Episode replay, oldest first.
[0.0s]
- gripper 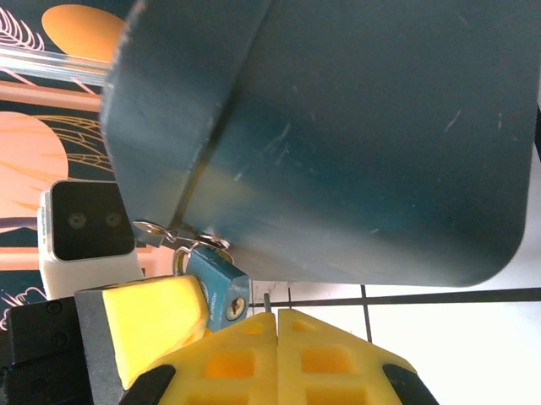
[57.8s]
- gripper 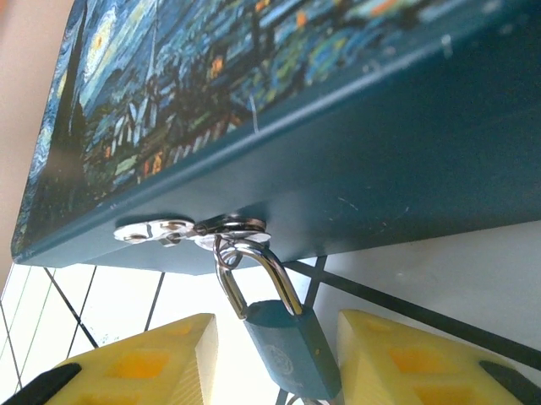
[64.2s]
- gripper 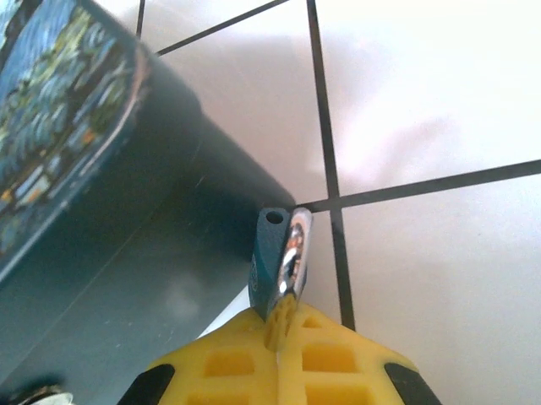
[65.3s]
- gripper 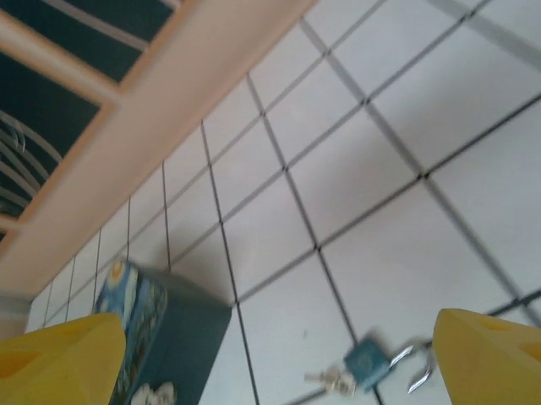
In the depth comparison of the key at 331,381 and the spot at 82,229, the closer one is the key at 331,381.
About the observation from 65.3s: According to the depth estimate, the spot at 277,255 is 30.9cm from the camera.
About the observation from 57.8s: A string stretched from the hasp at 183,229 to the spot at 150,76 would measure 3.1cm.
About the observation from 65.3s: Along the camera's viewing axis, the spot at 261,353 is 28.0cm out.
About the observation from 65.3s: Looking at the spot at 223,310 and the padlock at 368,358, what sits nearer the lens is the padlock at 368,358.
